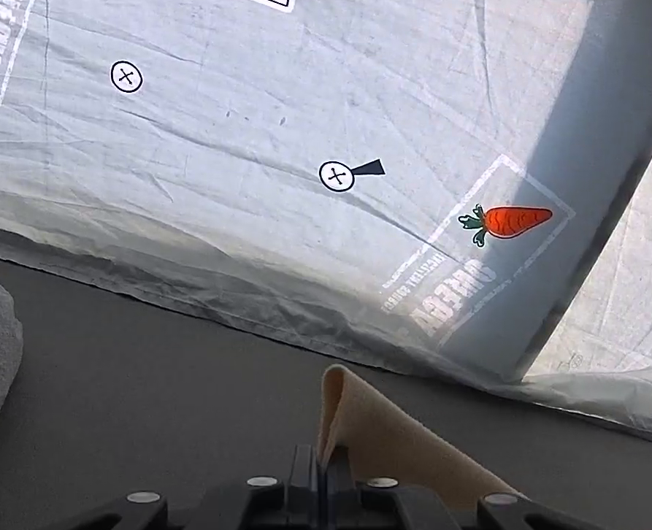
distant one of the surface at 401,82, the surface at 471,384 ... The surface at 471,384
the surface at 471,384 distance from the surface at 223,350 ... 23.2 centimeters
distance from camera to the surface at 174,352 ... 44.4 centimeters
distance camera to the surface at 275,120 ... 42.0 centimeters
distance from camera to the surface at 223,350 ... 46.2 centimeters
